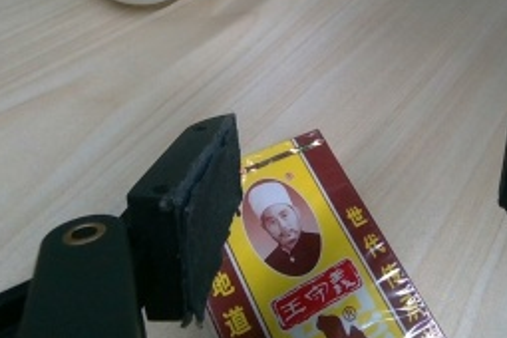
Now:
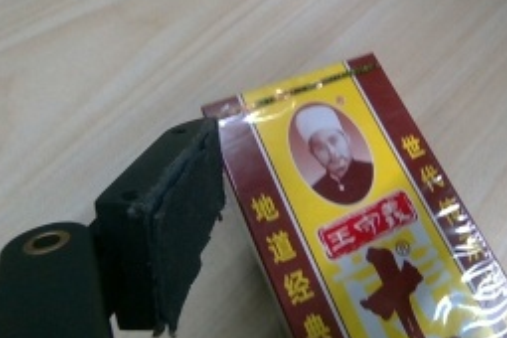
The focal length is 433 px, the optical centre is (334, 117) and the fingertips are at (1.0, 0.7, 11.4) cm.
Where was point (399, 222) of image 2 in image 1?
[346, 289]
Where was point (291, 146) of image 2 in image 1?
[245, 222]
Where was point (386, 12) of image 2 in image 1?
[330, 86]
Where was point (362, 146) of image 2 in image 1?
[310, 218]
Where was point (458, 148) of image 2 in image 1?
[398, 210]
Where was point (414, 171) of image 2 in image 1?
[358, 240]
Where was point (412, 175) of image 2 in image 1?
[356, 243]
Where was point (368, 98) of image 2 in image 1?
[315, 172]
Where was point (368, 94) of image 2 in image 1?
[315, 169]
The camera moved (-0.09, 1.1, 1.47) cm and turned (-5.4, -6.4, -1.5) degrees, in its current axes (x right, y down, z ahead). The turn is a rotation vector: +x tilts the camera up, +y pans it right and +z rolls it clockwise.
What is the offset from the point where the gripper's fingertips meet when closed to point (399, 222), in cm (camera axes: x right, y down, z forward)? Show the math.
Match in image 1: (346, 289)
Lens distortion: small
With the camera's turn undone = (346, 289) rotated by (5.4, 6.4, 1.5) degrees = (390, 245)
Shift in y = 245 - 222 = 23 px
Pixels from centre = 245 - 117 = 128 px
Depth = (focal length * move down - pixels from centre * move ahead) / shift = (433 * 1.1 - 128 * 1.47) / 23 = (476.3 - 188.16) / 23 = 288.14 / 23 = 12.5 cm
Right of the camera = (x - centre x) * depth / focal length = (399 - 334) * 12.5 / 433 = 1.9 cm
Down from the camera = (y - centre y) * depth / focal length = (222 - 117) * 12.5 / 433 = 3.0 cm
Offset = (right, down, depth) - fingertips = (1.9, 3.0, 12.5) - (1.0, 0.7, 11.4) = (0.9, 2.3, 1.1) cm
Would the fingertips close on that exact spot? no
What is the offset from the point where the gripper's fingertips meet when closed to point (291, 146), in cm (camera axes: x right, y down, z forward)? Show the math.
Match in image 1: (245, 222)
Lens distortion: small
With the camera's turn undone = (245, 222) rotated by (5.4, 6.4, 1.5) degrees = (294, 177)
Shift in y = 177 - 146 = 31 px
Pixels from centre = 177 - 117 = 60 px
Depth = (focal length * move down - pixels from centre * move ahead) / shift = (433 * 1.1 - 60 * 1.47) / 31 = (476.3 - 88.2) / 31 = 388.1 / 31 = 12.5 cm
Right of the camera = (x - centre x) * depth / focal length = (291 - 334) * 12.5 / 433 = -1.2 cm
Down from the camera = (y - centre y) * depth / focal length = (146 - 117) * 12.5 / 433 = 0.8 cm
Offset = (right, down, depth) - fingertips = (-1.2, 0.8, 12.5) - (1.0, 0.7, 11.4) = (-2.2, 0.1, 1.1) cm
Would the fingertips close on that exact spot? maybe
